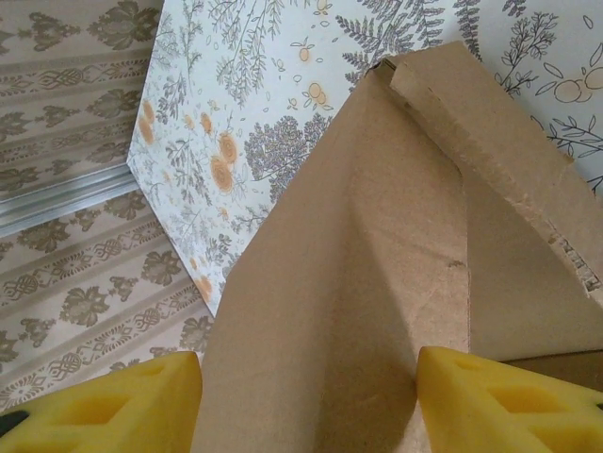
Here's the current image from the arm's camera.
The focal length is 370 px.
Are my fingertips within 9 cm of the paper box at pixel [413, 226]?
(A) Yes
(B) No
A

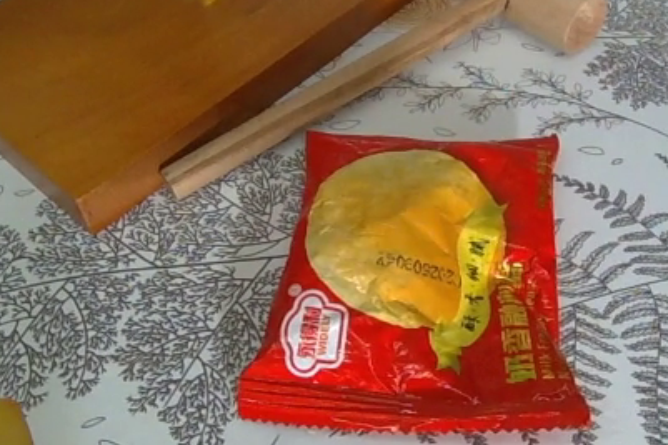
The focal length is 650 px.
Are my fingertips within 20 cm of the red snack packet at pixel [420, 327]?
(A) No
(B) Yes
B

